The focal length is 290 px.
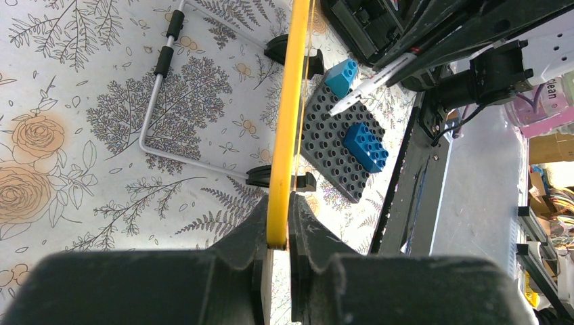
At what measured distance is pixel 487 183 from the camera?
0.671 meters

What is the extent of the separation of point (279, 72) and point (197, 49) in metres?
0.096

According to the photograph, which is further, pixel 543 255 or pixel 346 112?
pixel 543 255

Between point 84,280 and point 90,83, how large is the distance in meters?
0.237

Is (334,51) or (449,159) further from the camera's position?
(449,159)

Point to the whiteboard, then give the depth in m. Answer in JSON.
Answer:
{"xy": [293, 101], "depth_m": 0.101}

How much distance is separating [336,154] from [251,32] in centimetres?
17.1

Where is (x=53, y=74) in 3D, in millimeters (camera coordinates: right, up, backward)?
(-167, 65, -204)

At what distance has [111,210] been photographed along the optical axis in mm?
215

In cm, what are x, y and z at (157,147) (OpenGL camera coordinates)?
(-10.9, 1.5, -24.1)

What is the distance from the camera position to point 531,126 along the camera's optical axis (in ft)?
2.868

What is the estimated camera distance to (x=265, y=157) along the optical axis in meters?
0.305

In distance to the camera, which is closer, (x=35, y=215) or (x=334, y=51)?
(x=35, y=215)

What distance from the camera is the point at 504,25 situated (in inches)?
6.73

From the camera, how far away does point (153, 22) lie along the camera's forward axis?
253mm

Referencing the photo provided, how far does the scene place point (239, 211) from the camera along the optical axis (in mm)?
279

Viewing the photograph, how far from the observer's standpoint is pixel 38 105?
197mm

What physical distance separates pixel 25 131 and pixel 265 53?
0.222 meters
